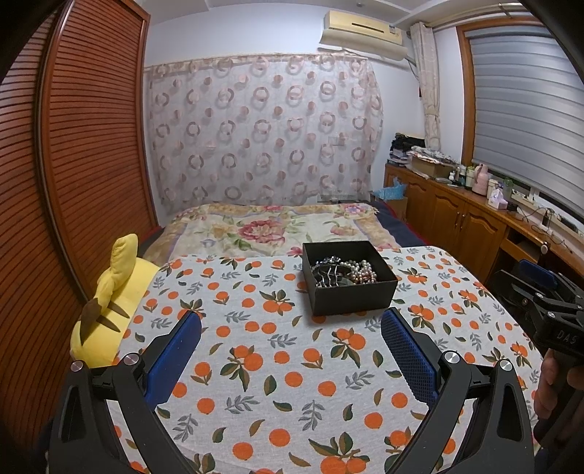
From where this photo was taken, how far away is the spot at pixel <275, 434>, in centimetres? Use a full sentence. The spot at pixel <275, 434> is at a depth of 17.0 centimetres.
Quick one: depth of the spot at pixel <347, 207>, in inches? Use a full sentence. The camera sees the spot at pixel <347, 207> at a depth of 59.9 inches.
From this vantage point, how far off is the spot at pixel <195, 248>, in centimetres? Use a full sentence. Relative to the camera, the spot at pixel <195, 248> sits at a depth of 98.3 centimetres.
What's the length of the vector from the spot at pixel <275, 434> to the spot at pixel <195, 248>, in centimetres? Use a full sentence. The Euclidean distance from the spot at pixel <275, 434> to the spot at pixel <195, 248> measures 94.0 centimetres.
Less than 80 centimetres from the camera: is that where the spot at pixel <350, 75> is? no
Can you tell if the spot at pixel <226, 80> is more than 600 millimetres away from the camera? yes
